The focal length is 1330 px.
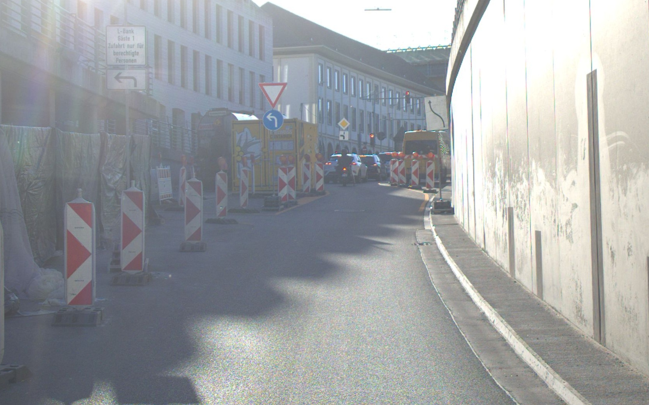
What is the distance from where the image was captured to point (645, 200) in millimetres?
9190

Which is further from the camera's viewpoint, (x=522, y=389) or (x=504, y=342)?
(x=504, y=342)

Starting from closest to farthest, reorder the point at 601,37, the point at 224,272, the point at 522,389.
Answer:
the point at 522,389 < the point at 601,37 < the point at 224,272

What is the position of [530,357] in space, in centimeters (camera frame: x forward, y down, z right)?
(1092, 126, 168)

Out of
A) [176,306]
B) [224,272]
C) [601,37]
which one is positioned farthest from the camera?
[224,272]

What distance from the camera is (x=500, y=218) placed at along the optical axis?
19326 mm

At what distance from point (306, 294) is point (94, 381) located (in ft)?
20.5

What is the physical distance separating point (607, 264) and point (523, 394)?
5.97 feet

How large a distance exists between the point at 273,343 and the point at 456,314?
289cm

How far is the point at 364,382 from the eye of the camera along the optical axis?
32.0 ft

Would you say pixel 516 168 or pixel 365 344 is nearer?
pixel 365 344

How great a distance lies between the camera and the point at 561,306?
13274mm

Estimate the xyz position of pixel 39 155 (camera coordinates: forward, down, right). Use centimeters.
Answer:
(1811, -63, -389)

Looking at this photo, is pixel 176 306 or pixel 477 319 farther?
pixel 176 306

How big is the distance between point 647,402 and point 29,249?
921cm

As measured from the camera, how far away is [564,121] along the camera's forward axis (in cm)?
1263

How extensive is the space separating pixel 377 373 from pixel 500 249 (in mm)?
9649

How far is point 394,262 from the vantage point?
20143 mm

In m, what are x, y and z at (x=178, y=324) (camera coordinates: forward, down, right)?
(12.95, 1.18, -1.42)

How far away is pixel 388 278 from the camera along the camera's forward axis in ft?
57.7

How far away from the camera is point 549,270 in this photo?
14.0m

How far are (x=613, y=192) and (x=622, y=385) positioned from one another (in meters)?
1.88

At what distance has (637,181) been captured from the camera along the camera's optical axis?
944 centimetres
